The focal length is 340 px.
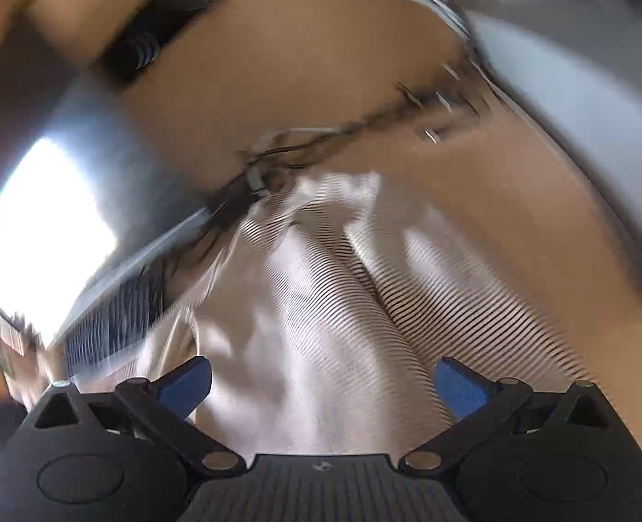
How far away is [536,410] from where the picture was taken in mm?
72

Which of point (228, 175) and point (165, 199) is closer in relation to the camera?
point (165, 199)

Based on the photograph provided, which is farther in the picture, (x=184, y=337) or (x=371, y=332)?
(x=184, y=337)

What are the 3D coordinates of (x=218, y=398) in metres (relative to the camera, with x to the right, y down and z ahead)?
(-0.098, 0.130, 0.311)

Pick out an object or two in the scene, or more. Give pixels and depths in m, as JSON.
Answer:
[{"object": "black keyboard", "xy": [115, 317], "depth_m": 0.544}, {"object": "shirt", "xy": [318, 317], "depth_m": 0.286}]

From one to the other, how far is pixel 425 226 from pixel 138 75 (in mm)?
472

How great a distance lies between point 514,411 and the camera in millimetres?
68

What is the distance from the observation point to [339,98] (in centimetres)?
47.9

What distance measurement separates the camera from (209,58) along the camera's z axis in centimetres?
43.2

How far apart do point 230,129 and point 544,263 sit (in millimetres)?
466

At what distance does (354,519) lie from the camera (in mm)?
40

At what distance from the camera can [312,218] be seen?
37.1cm

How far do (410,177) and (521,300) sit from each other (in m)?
0.229

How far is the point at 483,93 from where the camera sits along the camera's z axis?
39.4cm

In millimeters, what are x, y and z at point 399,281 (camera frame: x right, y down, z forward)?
(57, 14, 251)

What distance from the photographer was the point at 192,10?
377 millimetres

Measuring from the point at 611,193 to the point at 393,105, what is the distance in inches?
13.66

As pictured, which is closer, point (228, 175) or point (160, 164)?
point (160, 164)
